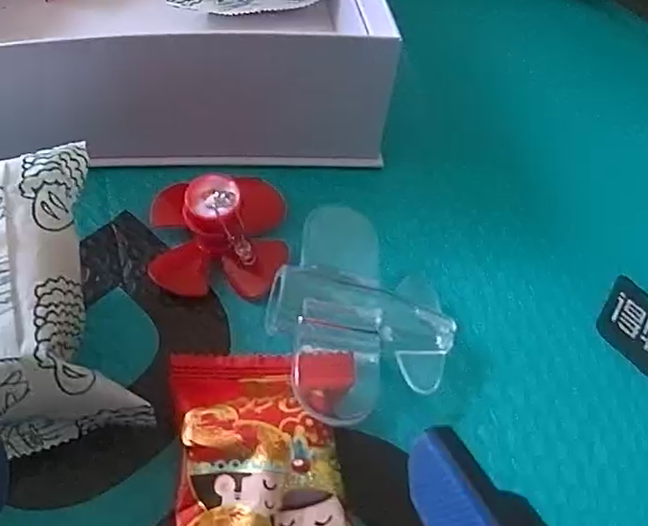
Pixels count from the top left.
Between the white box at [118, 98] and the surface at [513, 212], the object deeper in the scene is the surface at [513, 212].
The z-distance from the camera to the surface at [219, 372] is 166 mm.
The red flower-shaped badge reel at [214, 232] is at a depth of 185 mm.
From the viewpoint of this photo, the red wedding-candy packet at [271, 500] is 139 mm away.
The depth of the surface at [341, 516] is 140 mm.
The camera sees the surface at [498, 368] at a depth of 194 mm.
